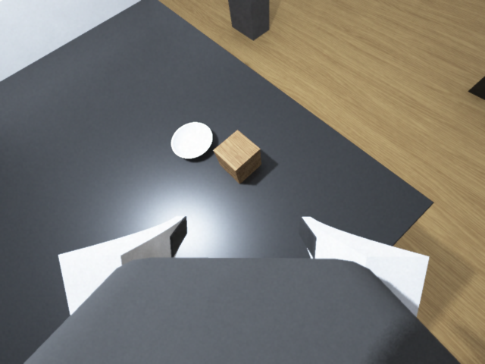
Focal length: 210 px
Operator: To have my jaws aim straight at the spot at pixel (74, 233), which way in my camera view: up or down? Tell me briefly.
Robot: Down in the wrist-cam view.
Operator: Should the hand be moved left or right to match up with the bowl near (192, 140)? Tell me briefly.
Robot: Easy: left.
Operator: Does the end effector have to travel left to line up with the spot at pixel (373, 240)? Yes or no?
Robot: no
Operator: Before grasping the spot at pixel (74, 233), does the gripper need to go left? Yes or no?
Robot: yes
Operator: The spot at pixel (201, 219) on the left side of the tool? Yes or no?
Robot: yes
Operator: How far left or right should I steer the arm to line up with the cube near (239, 156)? Use inches. Tell me briefly.
Robot: 0.3 inches to the left, more or less.
Operator: would 20 inches of forward travel leave the gripper short of the bowl near (192, 140)
Yes or no?
Robot: no
